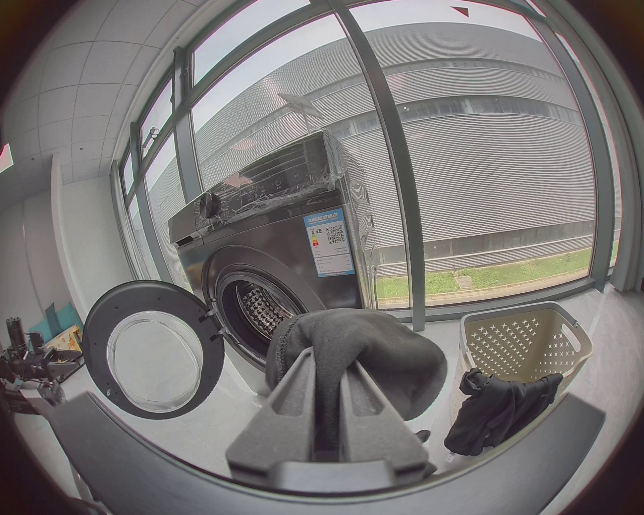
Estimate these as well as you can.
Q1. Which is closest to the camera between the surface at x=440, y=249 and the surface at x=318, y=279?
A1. surface at x=318, y=279

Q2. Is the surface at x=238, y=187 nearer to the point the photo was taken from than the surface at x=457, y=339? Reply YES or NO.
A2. YES.

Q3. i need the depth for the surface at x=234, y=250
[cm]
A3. 37.6

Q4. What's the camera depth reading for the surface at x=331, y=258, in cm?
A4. 29.2

